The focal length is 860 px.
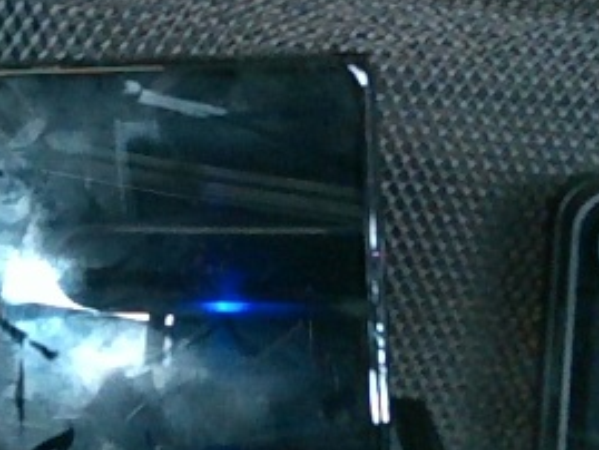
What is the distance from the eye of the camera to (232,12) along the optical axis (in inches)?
10.93

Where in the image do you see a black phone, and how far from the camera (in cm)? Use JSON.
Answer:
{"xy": [170, 275], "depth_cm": 14.4}

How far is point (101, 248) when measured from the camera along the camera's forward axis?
5.64 inches

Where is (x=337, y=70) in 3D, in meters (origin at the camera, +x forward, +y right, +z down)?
(0.145, 0.006, -0.026)

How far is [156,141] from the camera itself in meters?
0.144

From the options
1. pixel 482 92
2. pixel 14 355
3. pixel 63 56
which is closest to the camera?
pixel 14 355

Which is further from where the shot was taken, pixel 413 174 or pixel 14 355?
pixel 413 174

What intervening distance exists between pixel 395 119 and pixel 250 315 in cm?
16.4

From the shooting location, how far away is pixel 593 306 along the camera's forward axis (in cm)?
16.9

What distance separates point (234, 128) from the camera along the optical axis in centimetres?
14.4

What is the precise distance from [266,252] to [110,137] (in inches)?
1.28

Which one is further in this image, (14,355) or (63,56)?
(63,56)

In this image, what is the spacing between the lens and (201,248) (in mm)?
144

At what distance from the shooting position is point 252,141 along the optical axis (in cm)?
14.4

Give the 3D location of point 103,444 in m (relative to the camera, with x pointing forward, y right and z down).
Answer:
(0.143, -0.032, 0.035)

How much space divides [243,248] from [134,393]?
2.9 cm

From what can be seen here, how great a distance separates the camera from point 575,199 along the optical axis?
166mm
